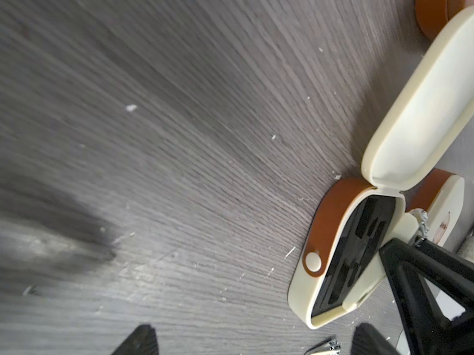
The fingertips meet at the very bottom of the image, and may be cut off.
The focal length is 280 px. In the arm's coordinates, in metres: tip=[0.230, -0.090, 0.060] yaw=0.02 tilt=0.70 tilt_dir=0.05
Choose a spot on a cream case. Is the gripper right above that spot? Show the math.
Cream case: at (362, 216)
Spot straight below the gripper: (182, 265)
Error right in the image ≈ 0.122 m
Error up in the image ≈ -0.014 m (measured parallel to the ground, though from here the point appears above the landing spot)
Image right, in the arm's axes = (cos(yaw), sin(yaw)) = (cos(0.02), sin(0.02)) = (1.000, 0.020)
Image up, in the arm's axes = (-sin(yaw), cos(yaw)) = (-0.020, 1.000)
Move = error right × image right + error up × image up = 0.122 × (1.000, 0.020) + (-0.014) × (-0.020, 1.000) = (0.122, -0.012) m
Goal = tip + move = (0.230, -0.090) + (0.122, -0.012) = (0.352, -0.102) m
Distance to move = √(0.122² + (-0.012)²) = 0.123 m
Lined up (within 0.02 m)? 0.123 ≥ 0.02, so no
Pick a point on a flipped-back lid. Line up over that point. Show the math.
Flipped-back lid: at (455, 75)
Spot straight below the gripper: (182, 265)
Error right in the image ≈ 0.158 m
Error up in the image ≈ 0.070 m
Image right, in the arm's axes = (cos(yaw), sin(yaw)) = (cos(0.02), sin(0.02)) = (1.000, 0.020)
Image up, in the arm's axes = (-sin(yaw), cos(yaw)) = (-0.020, 1.000)
Move = error right × image right + error up × image up = 0.158 × (1.000, 0.020) + 0.070 × (-0.020, 1.000) = (0.157, 0.073) m
Goal = tip + move = (0.230, -0.090) + (0.157, 0.073) = (0.387, -0.017) m
Distance to move = √(0.157² + 0.073²) = 0.173 m
Lined up before the move (within 0.02 m)? 0.173 ≥ 0.02, so no
